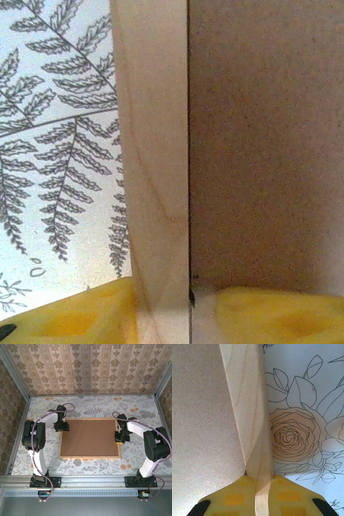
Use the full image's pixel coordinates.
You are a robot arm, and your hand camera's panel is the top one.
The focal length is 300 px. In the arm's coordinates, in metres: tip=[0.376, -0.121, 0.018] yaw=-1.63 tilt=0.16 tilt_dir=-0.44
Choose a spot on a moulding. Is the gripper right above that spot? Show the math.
Moulding: at (156, 151)
Spot straight below the gripper: (209, 290)
Gap right in the picture: about -0.013 m
Gap up in the picture: about 0.046 m
Picture right, in the arm's axes = (cos(yaw), sin(yaw)) = (cos(-1.63), sin(-1.63)) = (-0.059, -0.998)
Picture up, in the arm's axes = (-sin(yaw), cos(yaw)) = (0.998, -0.059)
Move = gap right * picture right + gap up * picture up = -0.013 * (-0.059, -0.998) + 0.046 * (0.998, -0.059) = (0.047, 0.010) m
New position = tip + move = (0.376, -0.121) + (0.047, 0.010) = (0.423, -0.111) m
Length of the move = sqrt(0.047^2 + 0.010^2) = 0.048 m
Lined up (within 0.02 m)? 0.048 >= 0.02, so no
